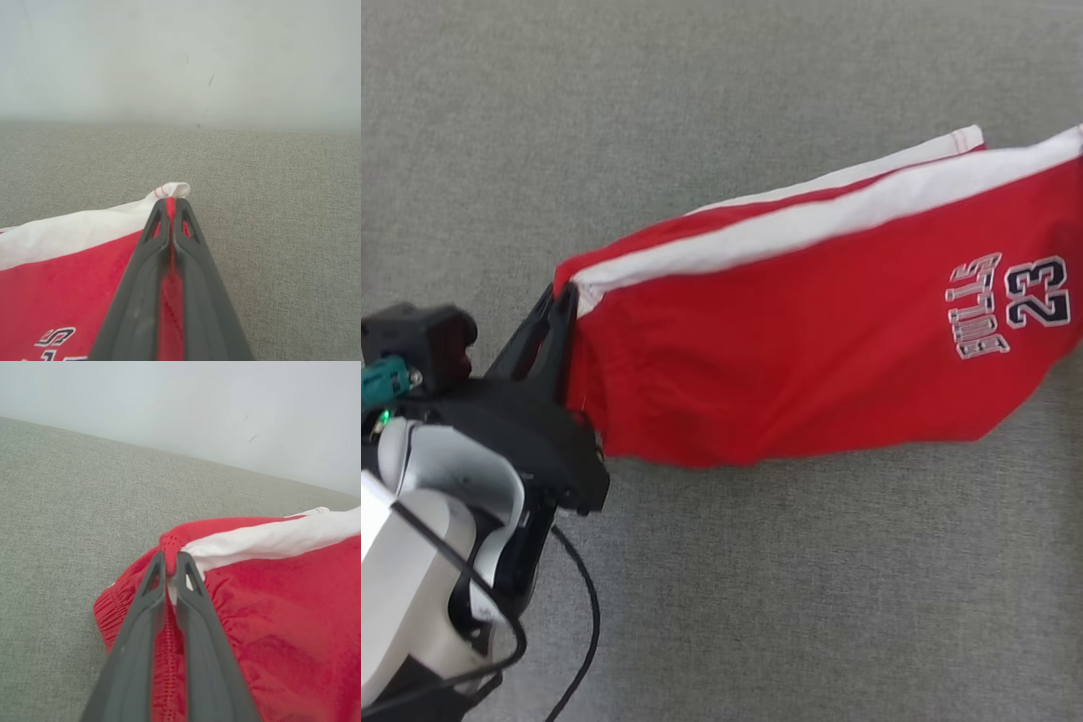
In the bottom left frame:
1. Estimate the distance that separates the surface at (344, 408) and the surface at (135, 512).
Around 45.7cm.
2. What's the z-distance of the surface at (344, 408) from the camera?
The camera is 44.3cm from the surface at (344, 408).
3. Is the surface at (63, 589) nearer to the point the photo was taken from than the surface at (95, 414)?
Yes.
